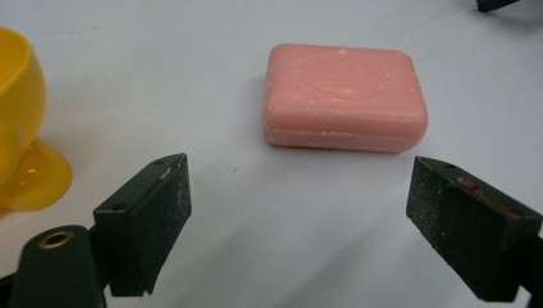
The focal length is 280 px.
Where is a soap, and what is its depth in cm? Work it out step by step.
Pixel: (346, 96)
Endpoints: (265, 93), (424, 103)
Apparent span = sqrt((424 - 265)^2 + (103 - 93)^2) = 159 px
Physical span ≈ 7.3 cm
Depth = focal length * physical span / apparent span = 280 * 7.3 / 159 = 12.9 cm
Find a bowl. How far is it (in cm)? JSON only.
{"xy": [19, 128], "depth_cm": 9.5}
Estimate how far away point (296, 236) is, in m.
0.121
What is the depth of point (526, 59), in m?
0.188
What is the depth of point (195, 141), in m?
0.145
